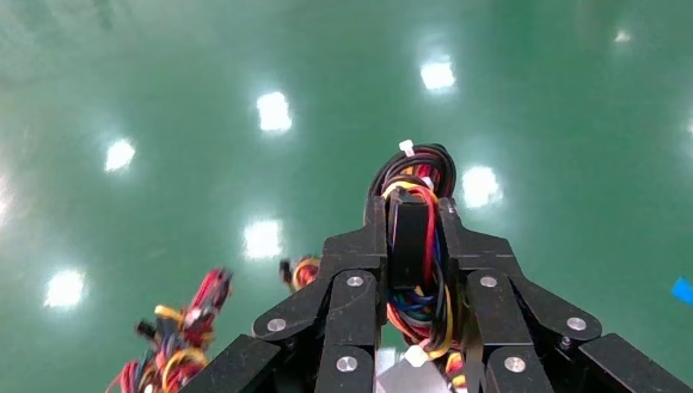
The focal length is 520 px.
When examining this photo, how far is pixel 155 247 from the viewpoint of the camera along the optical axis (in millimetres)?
1766

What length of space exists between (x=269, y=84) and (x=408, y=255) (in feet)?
7.261

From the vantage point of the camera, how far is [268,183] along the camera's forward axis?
1858 mm

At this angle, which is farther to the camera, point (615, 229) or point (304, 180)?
point (304, 180)

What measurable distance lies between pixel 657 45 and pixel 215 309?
200.9 cm

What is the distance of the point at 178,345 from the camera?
0.442 meters

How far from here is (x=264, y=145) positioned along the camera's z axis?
2006 mm

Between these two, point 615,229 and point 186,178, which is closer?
point 615,229

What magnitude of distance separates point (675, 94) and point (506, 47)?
662 mm

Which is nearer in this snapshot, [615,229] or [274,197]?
[615,229]

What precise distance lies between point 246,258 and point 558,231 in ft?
3.078

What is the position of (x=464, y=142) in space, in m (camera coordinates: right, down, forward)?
(0.405, -0.184, 1.777)

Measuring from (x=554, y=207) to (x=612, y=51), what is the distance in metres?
0.829

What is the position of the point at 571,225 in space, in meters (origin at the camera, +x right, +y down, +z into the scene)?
(0.639, 0.082, 1.441)

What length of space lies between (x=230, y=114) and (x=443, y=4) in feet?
3.653

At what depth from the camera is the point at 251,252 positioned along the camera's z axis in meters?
1.658

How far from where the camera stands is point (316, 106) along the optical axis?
2.090 meters

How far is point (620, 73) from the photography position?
184.1cm

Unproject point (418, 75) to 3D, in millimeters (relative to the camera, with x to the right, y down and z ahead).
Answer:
(290, -481, 2085)

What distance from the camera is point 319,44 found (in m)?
2.392

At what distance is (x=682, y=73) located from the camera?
5.806 ft
